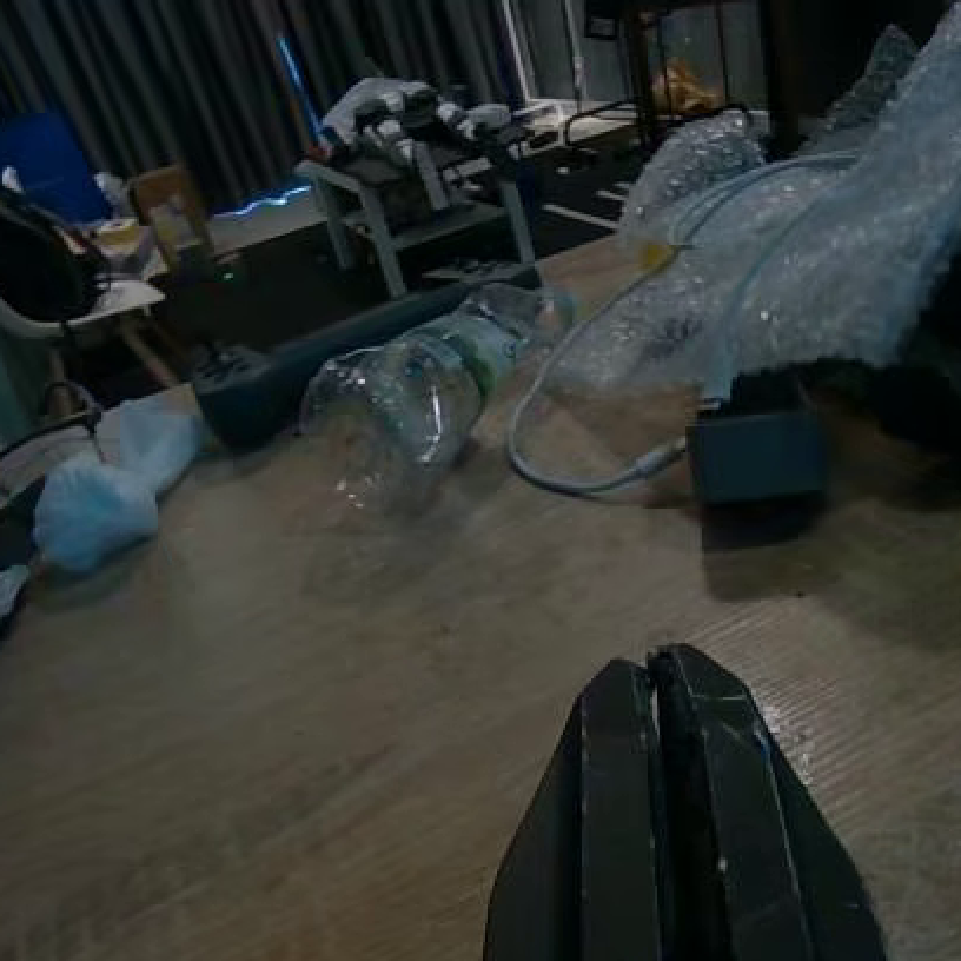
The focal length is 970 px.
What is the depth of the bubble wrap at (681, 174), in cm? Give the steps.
True size ≈ 8.1 cm
Endpoints: (621, 218), (749, 125)
Apparent size = √((749 − 621)² + (218 − 125)²) = 158 px
Distance = focal length × true size ÷ apparent size = 970 × 8.1 ÷ 158 = 49.7 cm
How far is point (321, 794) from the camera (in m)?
0.263
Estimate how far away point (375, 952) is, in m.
0.216
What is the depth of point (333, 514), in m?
0.408
